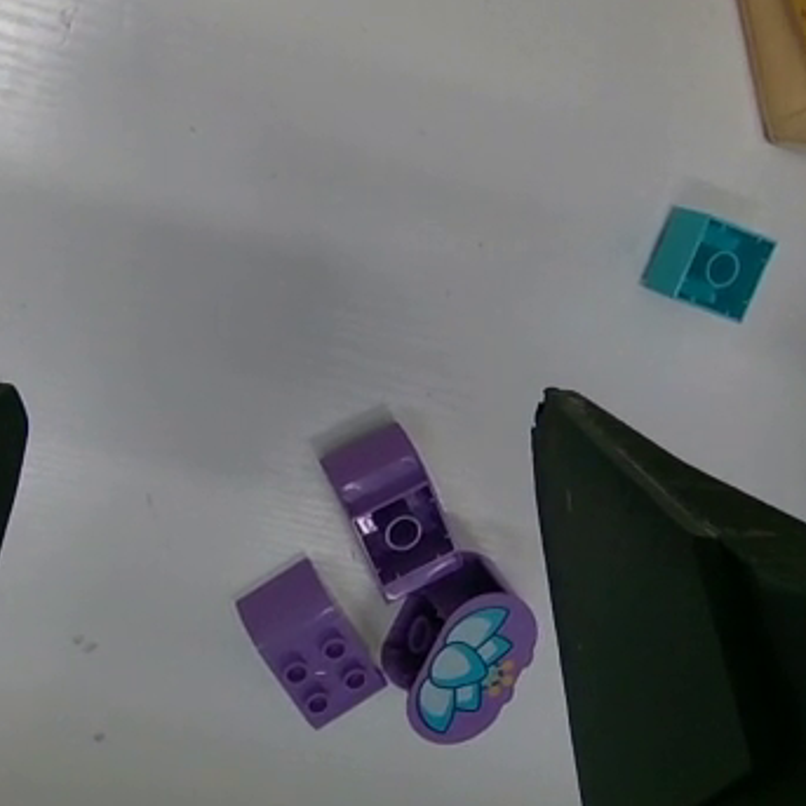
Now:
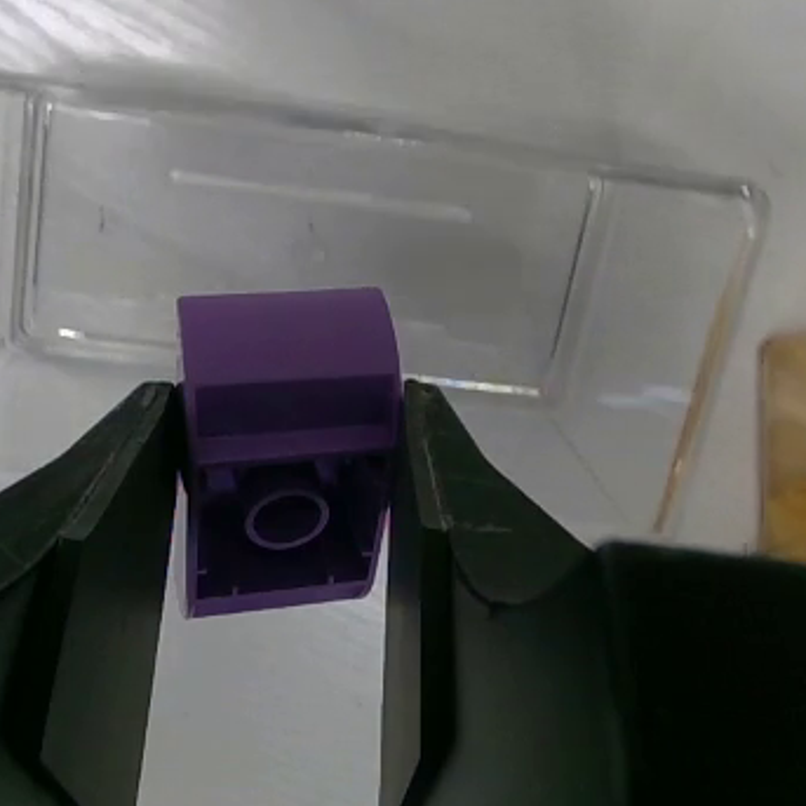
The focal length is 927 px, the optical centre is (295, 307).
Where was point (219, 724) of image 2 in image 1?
[304, 180]
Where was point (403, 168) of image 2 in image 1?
out of view
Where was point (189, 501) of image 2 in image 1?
moved
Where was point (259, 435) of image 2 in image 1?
moved
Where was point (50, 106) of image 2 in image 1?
out of view
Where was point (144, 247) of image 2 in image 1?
out of view
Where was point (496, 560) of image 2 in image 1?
on the gripper
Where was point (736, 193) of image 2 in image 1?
out of view
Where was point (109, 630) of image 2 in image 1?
on the gripper
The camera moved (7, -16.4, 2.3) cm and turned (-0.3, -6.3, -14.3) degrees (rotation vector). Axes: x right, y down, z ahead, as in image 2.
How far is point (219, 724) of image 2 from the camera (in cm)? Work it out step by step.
In image 1: (304, 180)
Lens distortion: small
Corrected for the turn = (304, 180) rotated by (0.3, 6.3, 14.3) degrees = (438, 193)
Parallax in y = 193 − 724 = -531 px
Pixels from centre = 193 − 307 = -114 px
Depth = (focal length × move down − pixels from centre × move ahead) ÷ parallax = (927 × (-16.4) − (-114) × 2.3) ÷ (-531) = (-15202.8 − (-262.2)) ÷ (-531) = -14940.6 ÷ (-531) = 28.1 cm
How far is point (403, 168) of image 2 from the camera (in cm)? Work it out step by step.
In image 1: out of view, so can't triangulate
Estimated depth ≈ 23.3 cm
